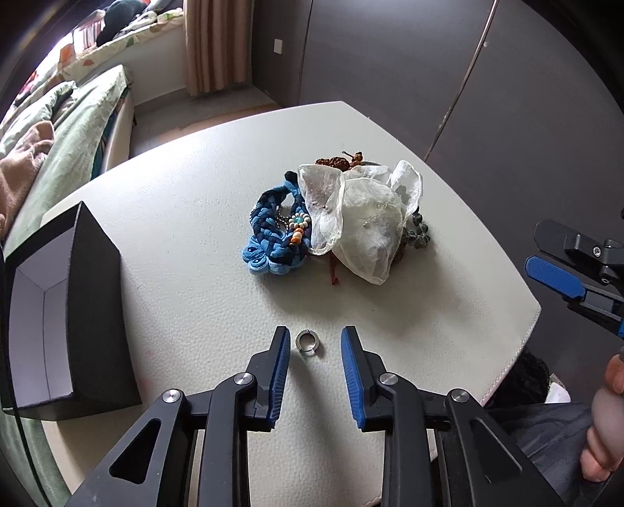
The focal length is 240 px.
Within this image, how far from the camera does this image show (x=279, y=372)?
0.284ft

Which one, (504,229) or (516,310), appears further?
(504,229)

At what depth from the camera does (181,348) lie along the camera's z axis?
0.118 metres

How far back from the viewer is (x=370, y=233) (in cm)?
13.0

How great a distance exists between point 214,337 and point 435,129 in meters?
0.658

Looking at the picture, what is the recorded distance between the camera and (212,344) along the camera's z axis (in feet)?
0.401

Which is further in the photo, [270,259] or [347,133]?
[347,133]

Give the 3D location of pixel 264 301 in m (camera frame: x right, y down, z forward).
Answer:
(-0.029, 0.018, 0.139)

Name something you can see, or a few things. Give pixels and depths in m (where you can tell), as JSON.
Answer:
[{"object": "beaded charm", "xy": [297, 235], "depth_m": 0.134}, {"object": "small silver ring", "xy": [305, 342]}, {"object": "sheer white organza pouch", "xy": [358, 218], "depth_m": 0.128}, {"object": "white table", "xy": [175, 218], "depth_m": 0.159}, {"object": "brown bead strand", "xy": [335, 162]}]

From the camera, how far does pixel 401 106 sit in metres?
0.534

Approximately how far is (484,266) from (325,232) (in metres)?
0.147

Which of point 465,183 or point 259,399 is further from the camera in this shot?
point 465,183

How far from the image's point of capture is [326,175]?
0.136 meters

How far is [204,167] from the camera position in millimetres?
188

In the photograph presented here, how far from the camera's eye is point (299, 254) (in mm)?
133

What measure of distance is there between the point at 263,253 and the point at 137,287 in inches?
3.64

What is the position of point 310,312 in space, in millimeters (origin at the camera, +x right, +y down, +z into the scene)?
(-2, 24, 139)
